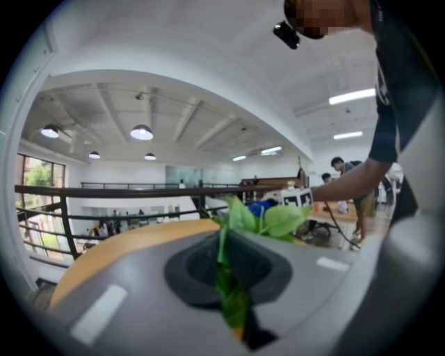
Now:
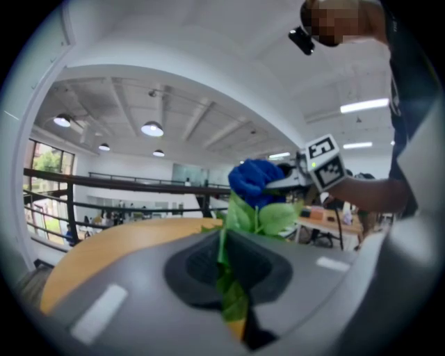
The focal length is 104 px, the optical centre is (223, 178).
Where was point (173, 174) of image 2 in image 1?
[166, 177]
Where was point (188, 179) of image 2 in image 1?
[181, 181]
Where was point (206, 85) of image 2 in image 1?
[193, 84]
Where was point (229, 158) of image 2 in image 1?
[222, 156]
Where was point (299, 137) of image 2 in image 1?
[289, 131]
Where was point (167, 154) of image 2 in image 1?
[158, 157]
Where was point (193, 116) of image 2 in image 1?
[182, 116]
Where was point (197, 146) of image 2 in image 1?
[189, 146]
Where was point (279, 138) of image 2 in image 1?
[270, 133]
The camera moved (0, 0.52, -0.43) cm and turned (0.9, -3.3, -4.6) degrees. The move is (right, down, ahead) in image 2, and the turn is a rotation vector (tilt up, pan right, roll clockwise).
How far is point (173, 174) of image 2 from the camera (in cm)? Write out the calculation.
Match in image 1: (166, 177)
Lens distortion: small
Corrected for the turn = (166, 177) rotated by (-0.9, 3.3, 4.6) degrees = (174, 174)
Disparity in x = 174 − 173 = 1 px, too small to triangulate
Depth ≈ 613.0 cm
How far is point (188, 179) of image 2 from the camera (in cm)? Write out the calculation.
Match in image 1: (181, 181)
Lens distortion: small
Corrected for the turn = (181, 181) rotated by (-0.9, 3.3, 4.6) degrees = (188, 179)
Disparity in x = 188 − 188 = 0 px, too small to triangulate
Depth ≈ 655.1 cm
